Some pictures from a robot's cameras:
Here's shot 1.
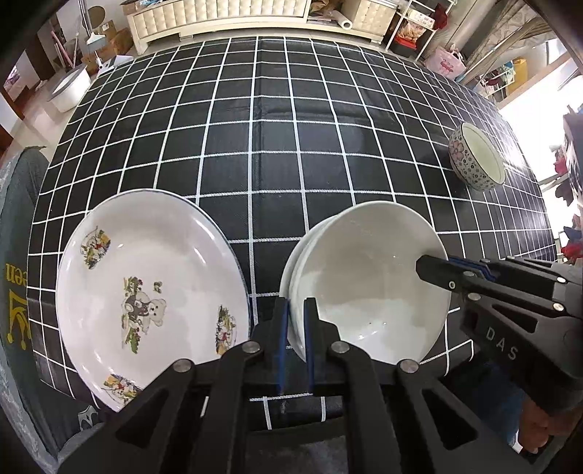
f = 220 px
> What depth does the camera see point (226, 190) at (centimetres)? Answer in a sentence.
It's about 20.0 cm away.
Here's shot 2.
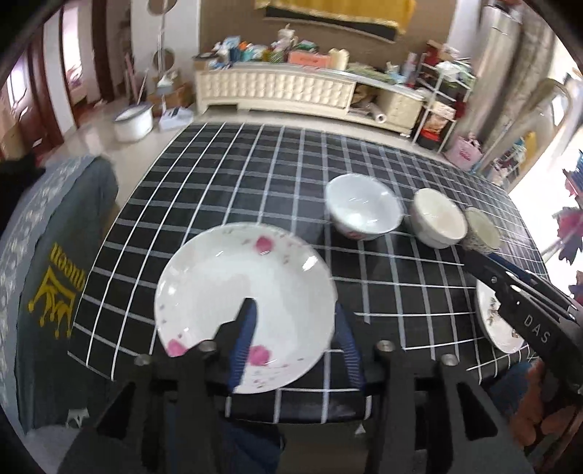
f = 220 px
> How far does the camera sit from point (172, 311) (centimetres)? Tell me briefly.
Roughly 20.0 cm.
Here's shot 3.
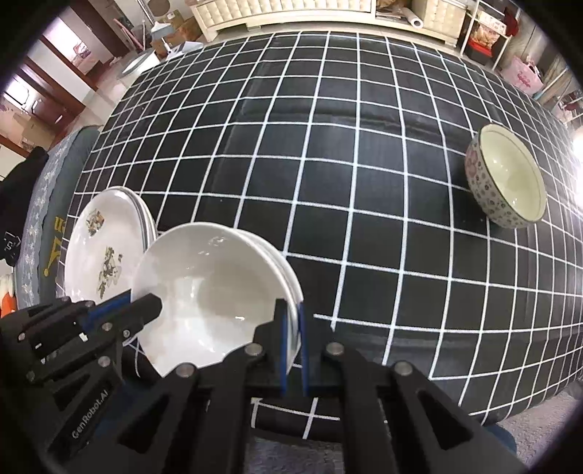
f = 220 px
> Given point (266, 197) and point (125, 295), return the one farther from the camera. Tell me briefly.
Point (266, 197).
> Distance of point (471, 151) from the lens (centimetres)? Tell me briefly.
Approximately 14.0 cm.
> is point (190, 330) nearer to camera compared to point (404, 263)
Yes.
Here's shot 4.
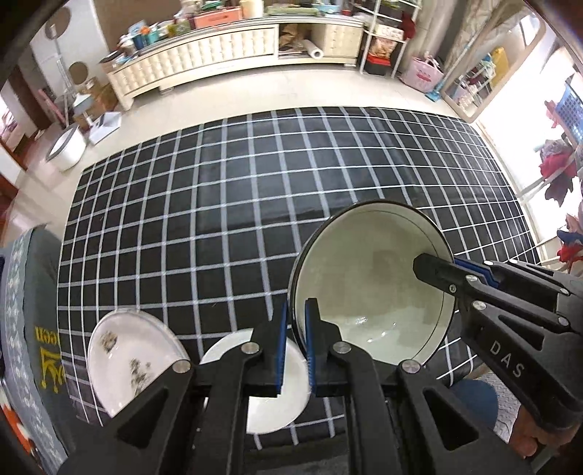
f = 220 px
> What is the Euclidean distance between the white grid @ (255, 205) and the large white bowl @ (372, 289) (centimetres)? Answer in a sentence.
My estimate is 23.5 cm.
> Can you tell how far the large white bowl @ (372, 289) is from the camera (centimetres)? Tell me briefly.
Close to 15.1 cm.
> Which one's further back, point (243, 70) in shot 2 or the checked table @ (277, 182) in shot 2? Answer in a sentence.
Point (243, 70) in shot 2 is farther.
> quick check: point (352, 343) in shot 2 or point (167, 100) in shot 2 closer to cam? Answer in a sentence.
The closer one is point (352, 343) in shot 2.
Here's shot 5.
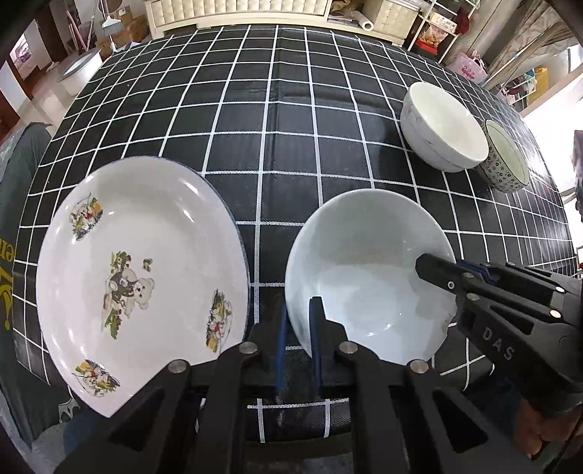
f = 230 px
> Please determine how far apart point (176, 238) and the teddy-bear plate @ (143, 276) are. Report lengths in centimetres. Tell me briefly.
Roughly 3.6 cm.
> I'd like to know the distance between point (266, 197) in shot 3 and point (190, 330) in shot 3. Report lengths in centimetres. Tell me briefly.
Looks like 13.3 cm.
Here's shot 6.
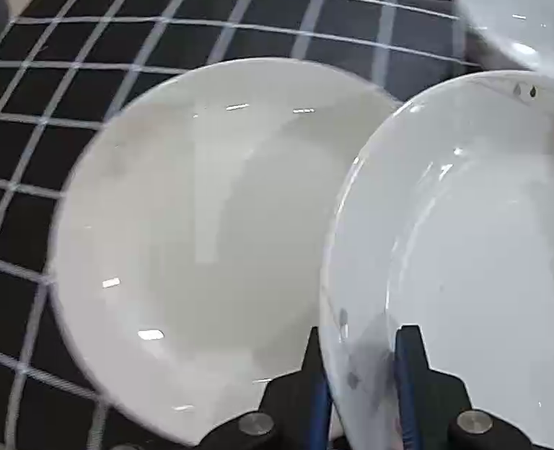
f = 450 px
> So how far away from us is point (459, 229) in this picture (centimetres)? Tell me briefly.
Roughly 13.6 cm from the viewpoint.
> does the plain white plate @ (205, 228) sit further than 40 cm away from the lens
No.
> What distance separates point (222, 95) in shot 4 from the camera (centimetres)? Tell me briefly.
Somewhere near 107.2 cm.
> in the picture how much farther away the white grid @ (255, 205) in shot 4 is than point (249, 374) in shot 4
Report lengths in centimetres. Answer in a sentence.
It's 26.7 cm farther away.
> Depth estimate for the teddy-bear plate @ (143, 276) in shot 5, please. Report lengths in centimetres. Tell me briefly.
Roughly 13.4 cm.
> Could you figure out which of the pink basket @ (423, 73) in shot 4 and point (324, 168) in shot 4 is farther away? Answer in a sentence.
The pink basket @ (423, 73) in shot 4 sits farther back.
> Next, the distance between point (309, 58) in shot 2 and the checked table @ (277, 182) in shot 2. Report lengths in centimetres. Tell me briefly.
Somewhere around 135.5 cm.
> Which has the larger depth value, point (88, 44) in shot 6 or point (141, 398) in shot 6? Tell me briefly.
Point (88, 44) in shot 6, I'd say.
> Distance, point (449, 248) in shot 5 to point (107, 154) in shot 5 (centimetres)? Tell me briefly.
33.1 cm or so.
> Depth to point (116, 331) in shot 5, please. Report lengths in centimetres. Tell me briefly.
Close to 11.8 cm.
